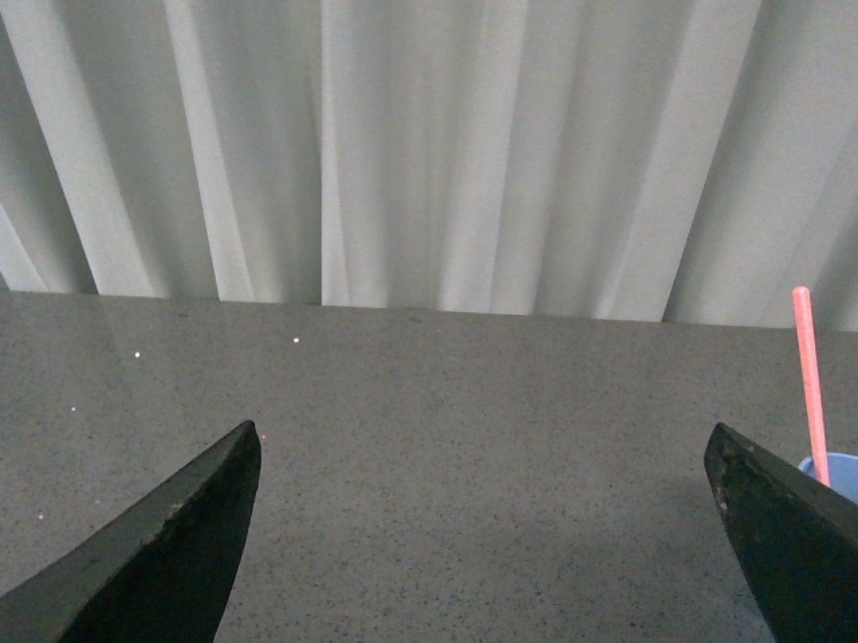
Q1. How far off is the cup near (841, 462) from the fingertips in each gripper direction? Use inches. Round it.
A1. right 10, then down 7, then forward 7

